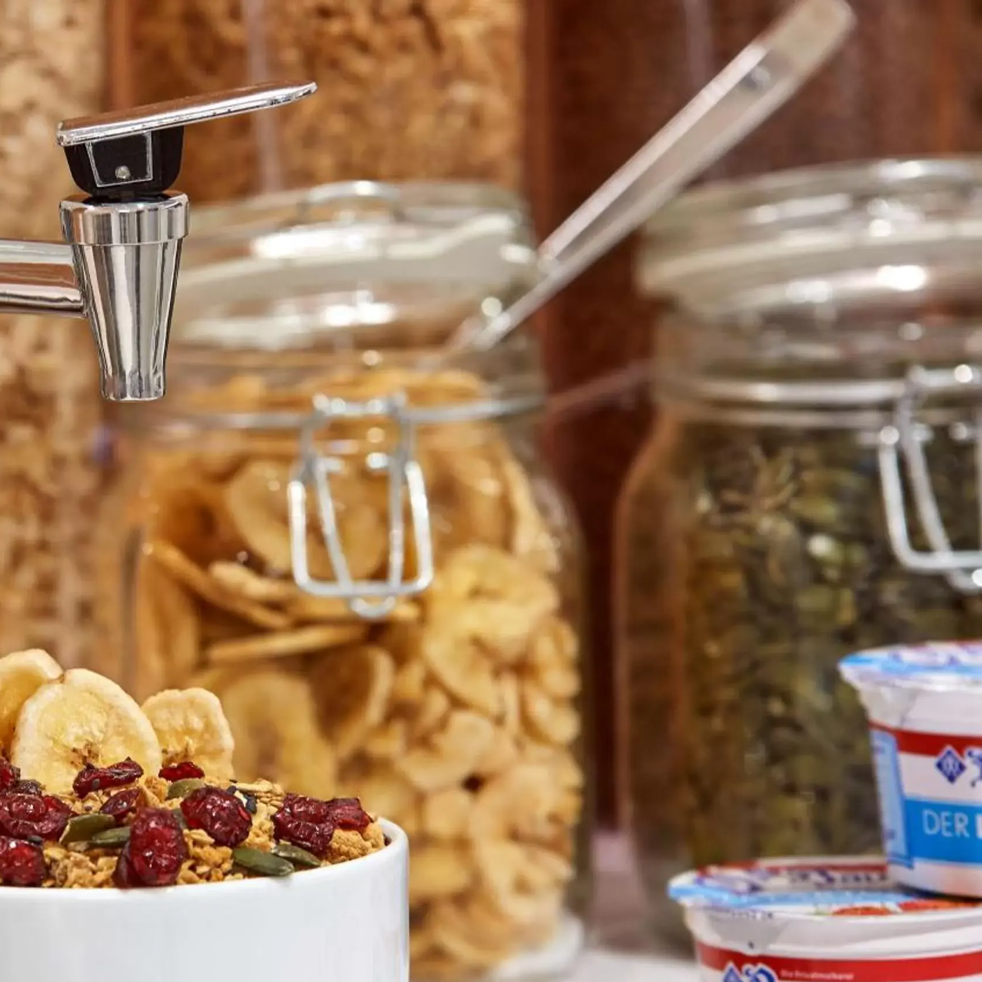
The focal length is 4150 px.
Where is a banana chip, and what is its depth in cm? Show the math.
Pixel: (283, 644)
Endpoints: (208, 656), (365, 630)
Size in the image = √((365 - 208)² + (656 - 630)²) = 159 px
Actual size ≈ 4.3 cm
Depth = focal length × actual size / size in the image = 4150 × 4.3 / 159 = 112.2 cm
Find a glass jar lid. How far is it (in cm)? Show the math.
Pixel: (351, 265)
Endpoints: (180, 289), (532, 241)
Size in the image = √((532 - 180)² + (289 - 241)²) = 355 px
Actual size ≈ 9.9 cm
Depth = focal length × actual size / size in the image = 4150 × 9.9 / 355 = 115.7 cm
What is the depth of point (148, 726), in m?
0.949
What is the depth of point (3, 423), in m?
1.184
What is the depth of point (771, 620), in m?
1.171
